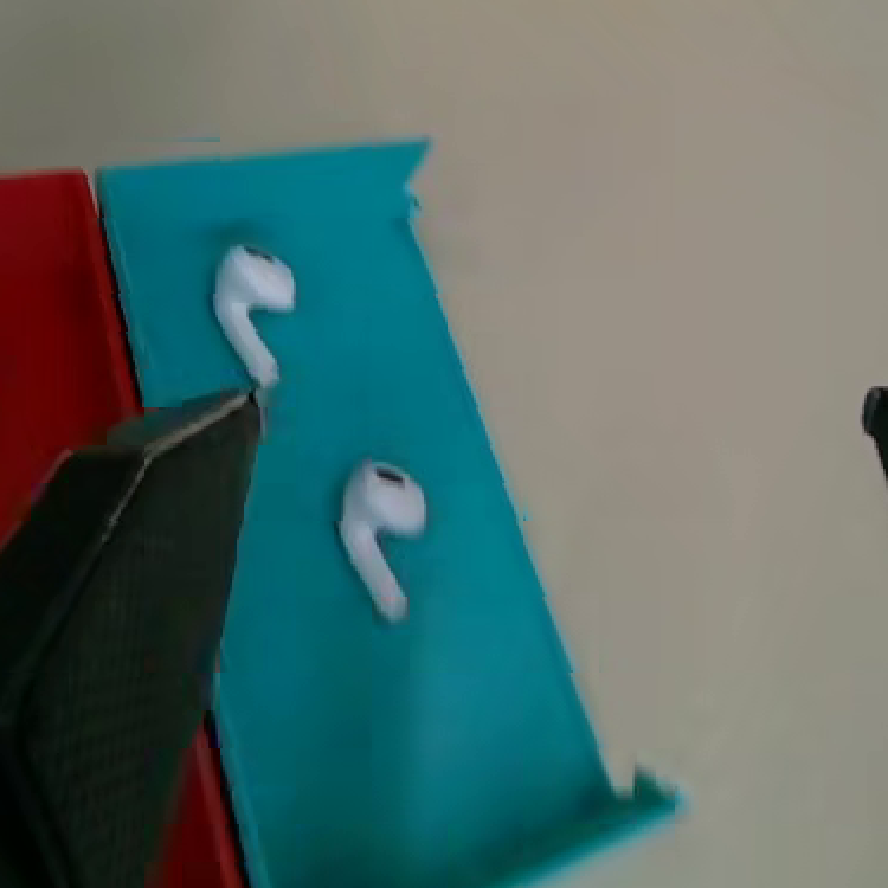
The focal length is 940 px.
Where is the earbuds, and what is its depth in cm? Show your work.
Pixel: (375, 512)
Opposite edges: (369, 597), (391, 468)
Apparent size = sqrt((391 - 369)**2 + (597 - 468)**2) = 131 px
Physical size ~ 2.8 cm
Distance from the camera = focal length * physical size / apparent size = 940 * 2.8 / 131 = 20.1 cm
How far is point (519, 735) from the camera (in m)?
0.193
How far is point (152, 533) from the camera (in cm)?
7.3
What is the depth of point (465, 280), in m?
0.244
